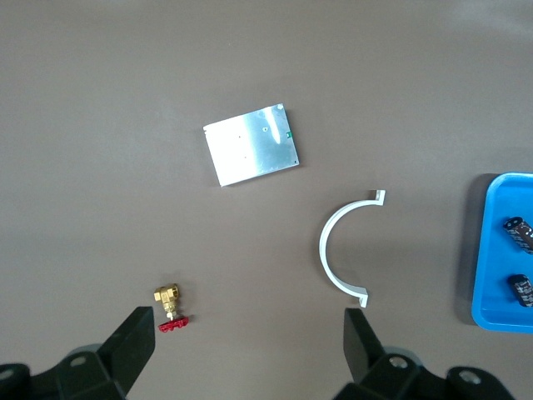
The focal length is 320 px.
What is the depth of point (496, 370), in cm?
57.4
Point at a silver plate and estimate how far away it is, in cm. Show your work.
Pixel: (251, 145)
Edge pixels: (211, 157), (291, 133)
Size in pixels = sqrt((291 - 211)^2 + (157 - 133)^2) = 84 px
Real size: about 13.1 cm
Depth = focal length * real size / size in pixels = 320 * 13.1 / 84 = 49.9 cm
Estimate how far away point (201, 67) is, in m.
0.534
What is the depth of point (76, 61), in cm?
53.8
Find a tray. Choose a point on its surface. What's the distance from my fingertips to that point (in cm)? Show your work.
Where the fingertips would meet: at (248, 325), depth: about 16.4 cm
Tray: at (496, 310), depth: about 55.6 cm
Ahead = object depth - fingertip depth = 55.6 - 16.4 = 39.2 cm
Right of the fingertips: about 40.6 cm
Down from the fingertips: about 12.3 cm
Straight-line distance = sqrt(ahead^2 + right^2 + down^2) = sqrt(39.2^2 + 40.6^2 + 12.3^2) = 57.8 cm
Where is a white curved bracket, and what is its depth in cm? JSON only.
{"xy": [354, 291], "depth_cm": 54.2}
